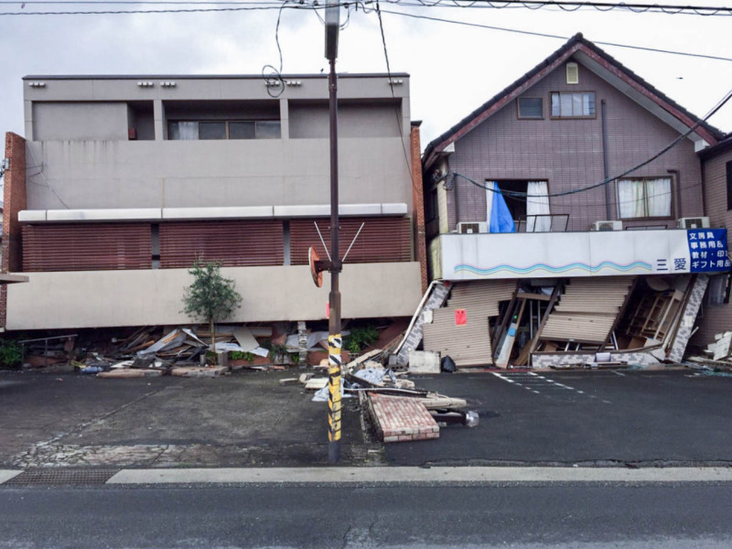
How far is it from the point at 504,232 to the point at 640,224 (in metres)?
4.85

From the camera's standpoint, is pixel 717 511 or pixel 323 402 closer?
pixel 717 511

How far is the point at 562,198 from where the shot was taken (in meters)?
16.5

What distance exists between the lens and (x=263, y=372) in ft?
51.3

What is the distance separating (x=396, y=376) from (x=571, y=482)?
826 cm

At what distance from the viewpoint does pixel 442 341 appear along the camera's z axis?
1573 centimetres

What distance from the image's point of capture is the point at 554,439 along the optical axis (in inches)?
309

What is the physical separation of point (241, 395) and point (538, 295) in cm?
970

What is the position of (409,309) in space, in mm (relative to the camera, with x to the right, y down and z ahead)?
(1442, 1169, 16766)

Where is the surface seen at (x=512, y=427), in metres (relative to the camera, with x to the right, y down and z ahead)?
(2.48, 2.59, 8.55)

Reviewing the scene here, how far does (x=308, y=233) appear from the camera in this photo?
17062mm

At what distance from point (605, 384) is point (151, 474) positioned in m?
10.7

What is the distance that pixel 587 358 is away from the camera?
15.6 metres

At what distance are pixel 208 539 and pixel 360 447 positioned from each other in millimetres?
3237

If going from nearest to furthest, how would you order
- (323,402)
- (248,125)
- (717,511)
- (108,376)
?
(717,511), (323,402), (108,376), (248,125)

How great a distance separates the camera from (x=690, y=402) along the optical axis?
1040cm

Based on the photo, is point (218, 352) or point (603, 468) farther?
point (218, 352)

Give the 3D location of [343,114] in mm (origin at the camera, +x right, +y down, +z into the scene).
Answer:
(-811, -5775, 18281)

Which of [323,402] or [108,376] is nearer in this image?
[323,402]

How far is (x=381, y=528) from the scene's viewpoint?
16.0 ft

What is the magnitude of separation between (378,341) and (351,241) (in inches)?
139

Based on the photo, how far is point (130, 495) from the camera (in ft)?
19.2

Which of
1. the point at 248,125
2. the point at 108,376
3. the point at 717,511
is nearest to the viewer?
the point at 717,511
